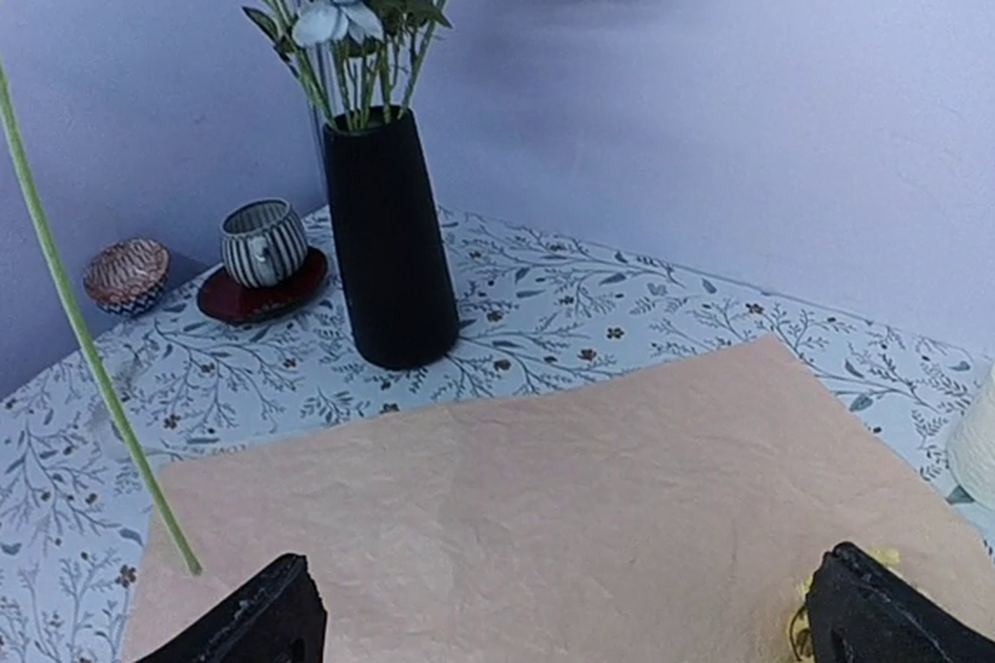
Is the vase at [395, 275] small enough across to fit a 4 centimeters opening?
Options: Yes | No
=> No
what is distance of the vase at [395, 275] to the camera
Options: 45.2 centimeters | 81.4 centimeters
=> 45.2 centimeters
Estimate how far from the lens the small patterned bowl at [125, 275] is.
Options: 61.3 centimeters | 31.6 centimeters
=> 61.3 centimeters
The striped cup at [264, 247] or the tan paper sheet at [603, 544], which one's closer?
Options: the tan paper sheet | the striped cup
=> the tan paper sheet
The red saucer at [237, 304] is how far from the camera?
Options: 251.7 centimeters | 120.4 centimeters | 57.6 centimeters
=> 57.6 centimeters
